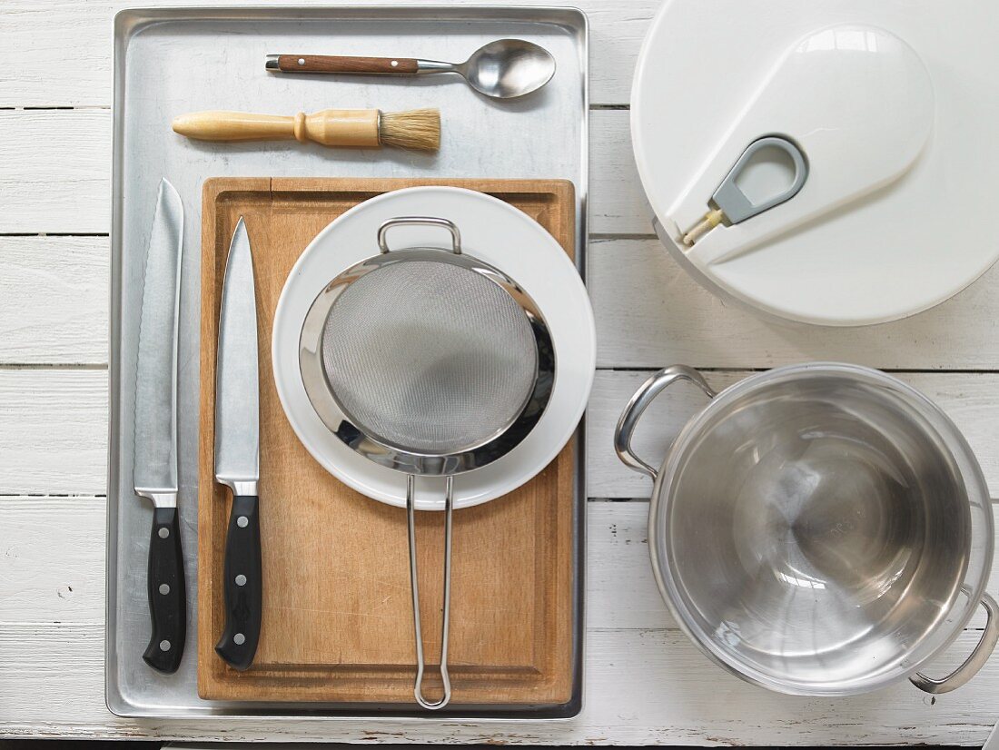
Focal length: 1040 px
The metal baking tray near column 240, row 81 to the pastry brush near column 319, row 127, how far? 3.0 in
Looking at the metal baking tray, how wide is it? 14.6 in
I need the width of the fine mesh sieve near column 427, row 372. 6.2 in
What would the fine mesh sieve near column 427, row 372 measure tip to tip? 12.1 in
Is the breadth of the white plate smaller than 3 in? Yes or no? No
